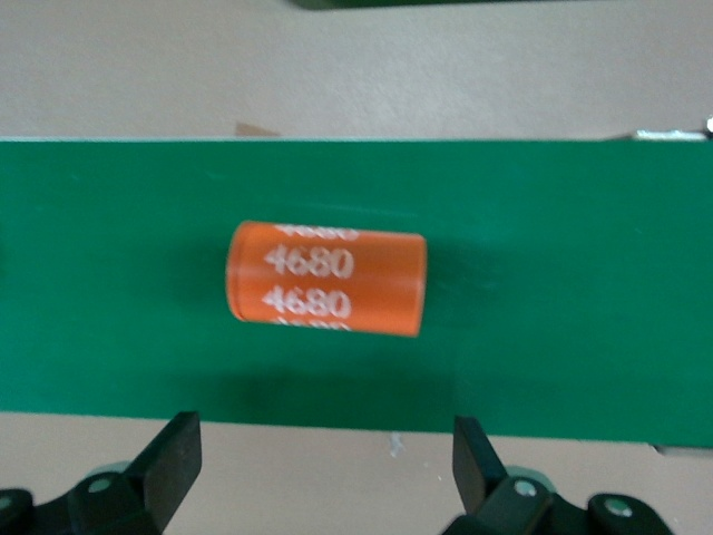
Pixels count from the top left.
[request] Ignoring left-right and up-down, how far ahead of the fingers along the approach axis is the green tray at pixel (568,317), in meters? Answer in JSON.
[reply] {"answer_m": 0.05}
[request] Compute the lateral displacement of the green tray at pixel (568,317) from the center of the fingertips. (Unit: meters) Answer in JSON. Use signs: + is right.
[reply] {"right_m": 0.11}
